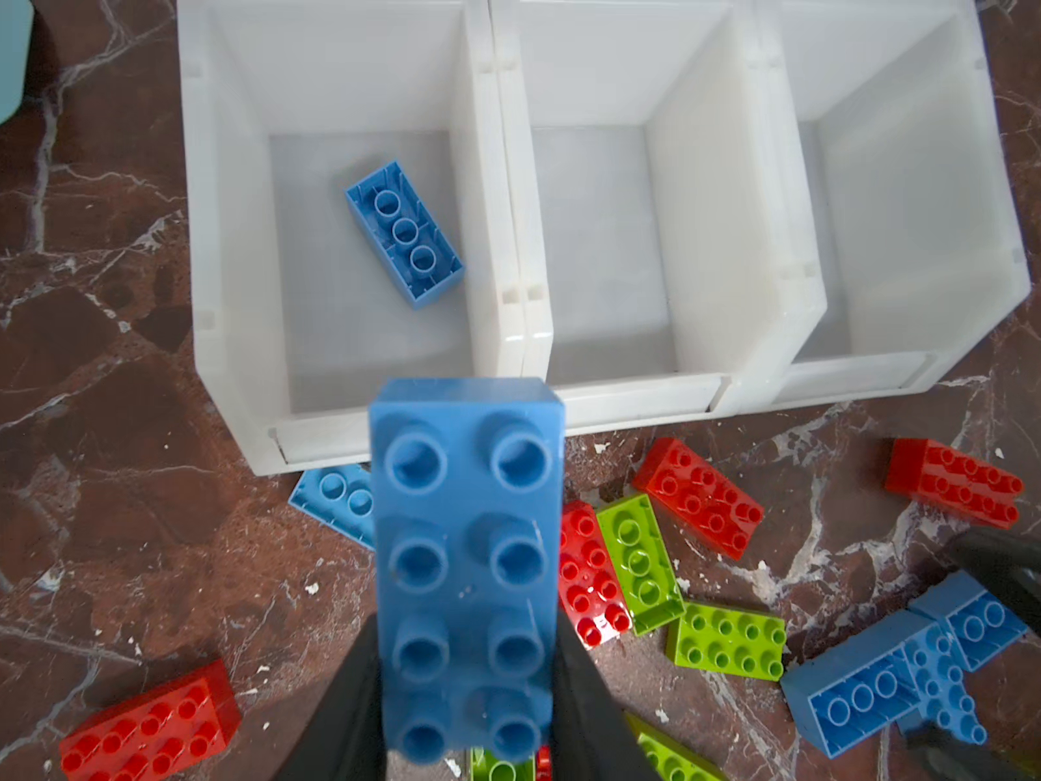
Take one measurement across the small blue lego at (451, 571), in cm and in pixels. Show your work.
Actual size ≈ 3.0 cm
Opposite edges: (377, 572), (556, 570)
Size in the image = √((556 - 377)² + (572 - 570)²) = 179 px
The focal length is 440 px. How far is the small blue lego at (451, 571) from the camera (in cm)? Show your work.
Depth = focal length · actual size / size in the image = 440 · 3.0 / 179 = 7.4 cm
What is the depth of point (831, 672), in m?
0.239
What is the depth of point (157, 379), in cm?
22.6
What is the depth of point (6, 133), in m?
0.226
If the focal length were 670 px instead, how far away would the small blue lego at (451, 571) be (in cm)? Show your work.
Depth = focal length · actual size / size in the image = 670 · 3.0 / 179 = 11.2 cm
